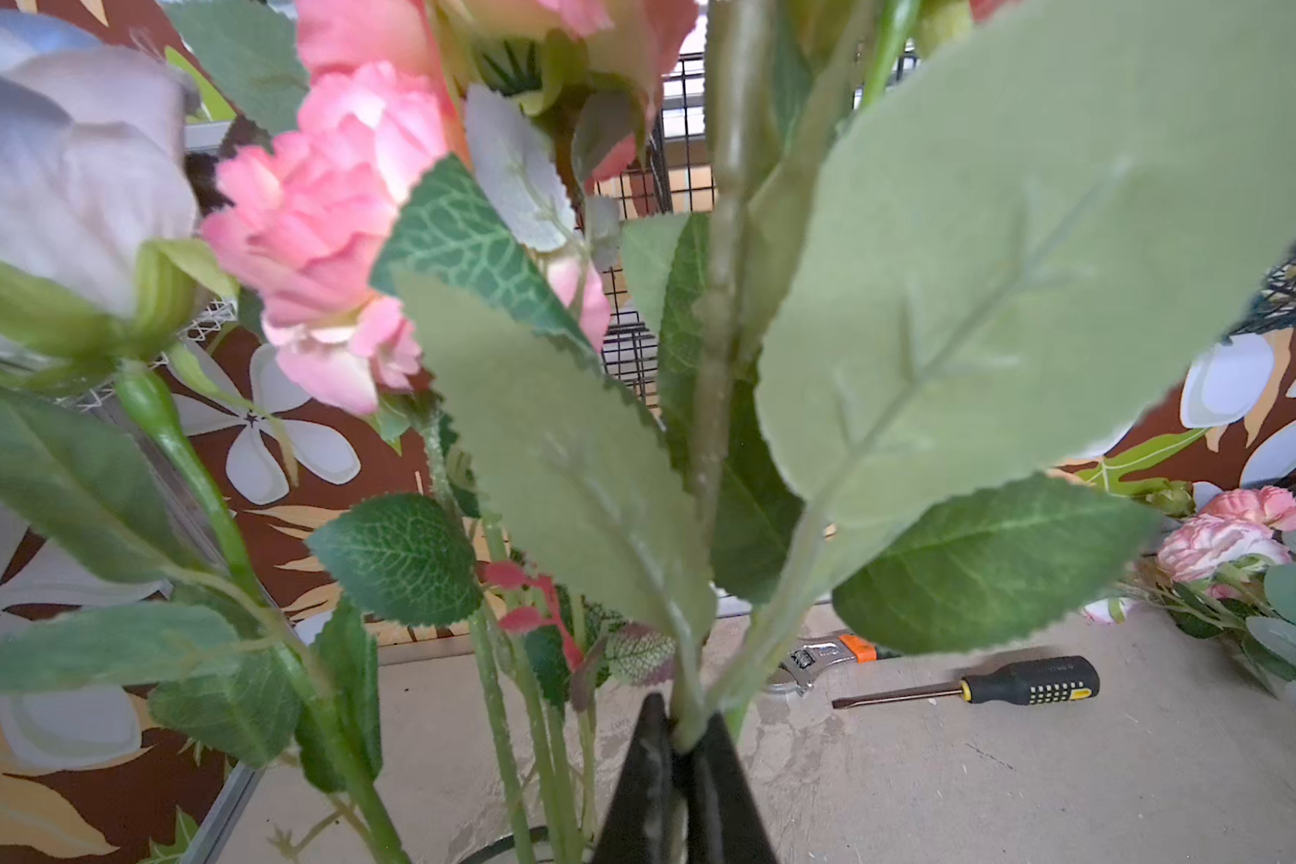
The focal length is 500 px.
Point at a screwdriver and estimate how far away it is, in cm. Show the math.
Pixel: (1044, 681)
Edge pixels: (832, 701), (1098, 675)
Size in the image = sqrt((1098 - 832)^2 + (701 - 675)^2) = 267 px
Physical size ≈ 19.1 cm
Depth = focal length * physical size / size in the image = 500 * 19.1 / 267 = 35.8 cm
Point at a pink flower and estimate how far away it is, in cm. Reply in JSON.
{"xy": [1214, 540], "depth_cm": 38.2}
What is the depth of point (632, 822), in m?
0.065
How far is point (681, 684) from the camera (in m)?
0.082
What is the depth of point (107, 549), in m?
0.099
